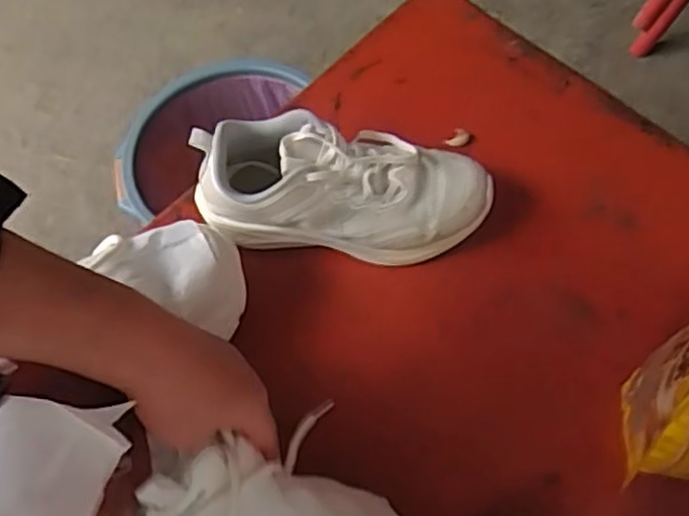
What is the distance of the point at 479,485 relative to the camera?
20.55 inches

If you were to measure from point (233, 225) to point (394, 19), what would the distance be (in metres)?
0.28

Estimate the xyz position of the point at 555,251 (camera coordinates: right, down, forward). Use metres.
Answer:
(0.178, -0.006, 0.593)

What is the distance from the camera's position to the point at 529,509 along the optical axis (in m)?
0.51

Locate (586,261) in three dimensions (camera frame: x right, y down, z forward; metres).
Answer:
(0.202, 0.003, 0.584)

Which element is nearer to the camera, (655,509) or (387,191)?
(655,509)

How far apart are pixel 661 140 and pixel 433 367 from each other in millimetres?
298

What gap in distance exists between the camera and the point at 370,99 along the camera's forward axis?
0.70 metres

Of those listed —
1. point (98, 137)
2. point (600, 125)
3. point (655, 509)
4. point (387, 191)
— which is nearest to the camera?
point (655, 509)

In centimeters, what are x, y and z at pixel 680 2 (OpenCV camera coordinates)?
(54.6, -41.5, 113.3)

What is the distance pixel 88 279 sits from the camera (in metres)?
0.37

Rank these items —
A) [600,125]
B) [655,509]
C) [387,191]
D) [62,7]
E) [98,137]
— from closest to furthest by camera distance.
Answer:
[655,509] → [387,191] → [600,125] → [98,137] → [62,7]

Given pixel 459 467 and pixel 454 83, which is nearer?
pixel 459 467

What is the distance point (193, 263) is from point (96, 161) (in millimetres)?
771

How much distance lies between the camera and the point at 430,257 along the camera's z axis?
23.52 inches

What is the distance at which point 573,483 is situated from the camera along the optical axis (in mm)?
509

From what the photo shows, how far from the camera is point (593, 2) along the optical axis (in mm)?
1318

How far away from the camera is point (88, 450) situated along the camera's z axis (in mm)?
347

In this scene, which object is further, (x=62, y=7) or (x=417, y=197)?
(x=62, y=7)

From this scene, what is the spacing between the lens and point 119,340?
1.199 ft

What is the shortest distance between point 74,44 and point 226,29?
0.29 meters

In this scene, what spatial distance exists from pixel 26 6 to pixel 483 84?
46.27 inches

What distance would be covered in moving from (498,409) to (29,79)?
113.1 centimetres
